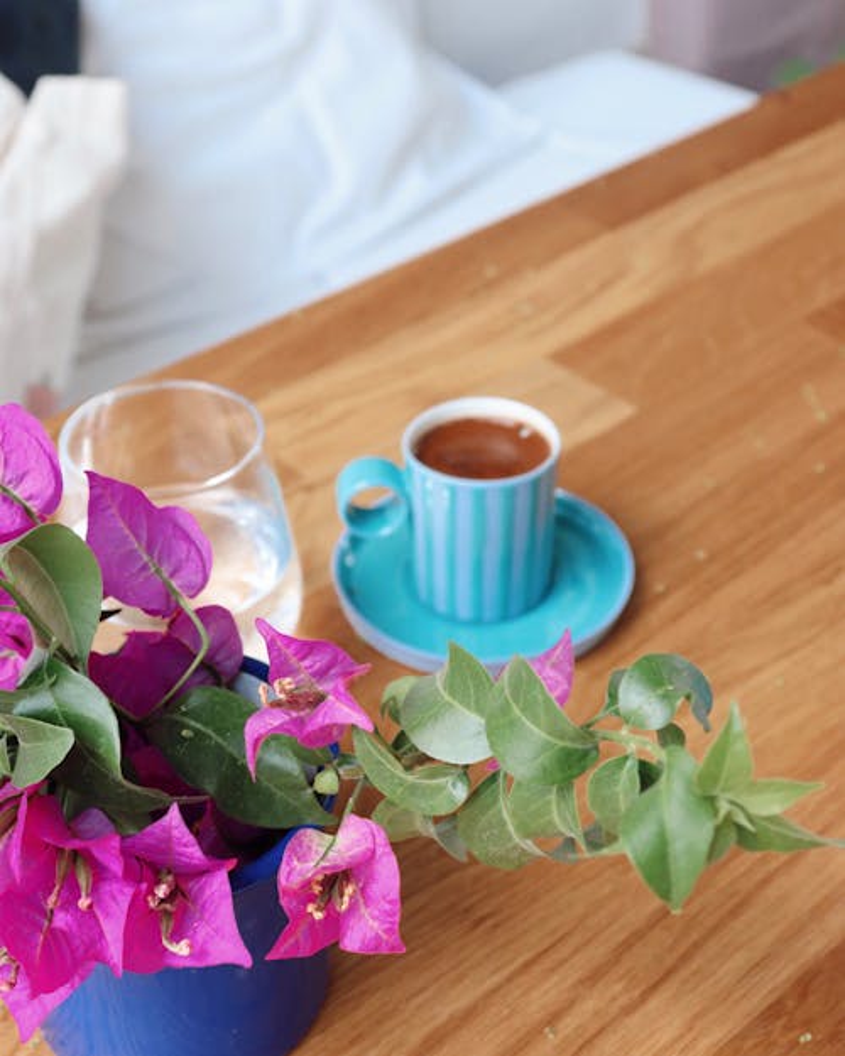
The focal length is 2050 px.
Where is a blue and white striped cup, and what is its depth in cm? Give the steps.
Location: (463, 517)
Edges: (357, 458), (545, 592)
Span in pixels = √((545 − 357)² + (592 − 458)²) = 231 px
Physical span ≈ 9.0 cm
Distance = focal length × physical span / span in pixels = 2050 × 9.0 / 231 = 79.9 cm
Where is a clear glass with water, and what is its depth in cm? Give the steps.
Location: (201, 482)
Edges: (110, 394), (299, 610)
Span in pixels = √((299 − 110)² + (610 − 394)²) = 287 px
Physical span ≈ 11.2 cm
Distance = focal length × physical span / span in pixels = 2050 × 11.2 / 287 = 80.0 cm
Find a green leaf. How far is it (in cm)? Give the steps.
Location: (225, 761)
Edges: (166, 707), (323, 823)
Span in pixels = √((323 − 166)² + (823 − 707)²) = 195 px
Physical span ≈ 5.6 cm
Distance = focal length × physical span / span in pixels = 2050 × 5.6 / 195 = 58.9 cm
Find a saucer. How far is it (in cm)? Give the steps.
Location: (497, 642)
Edges: (345, 609), (632, 578)
Span in pixels = √((632 − 345)² + (609 − 578)²) = 289 px
Physical span ≈ 11.6 cm
Distance = focal length × physical span / span in pixels = 2050 × 11.6 / 289 = 82.3 cm
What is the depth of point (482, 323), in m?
1.00
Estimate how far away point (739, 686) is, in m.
0.78
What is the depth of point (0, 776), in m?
0.55
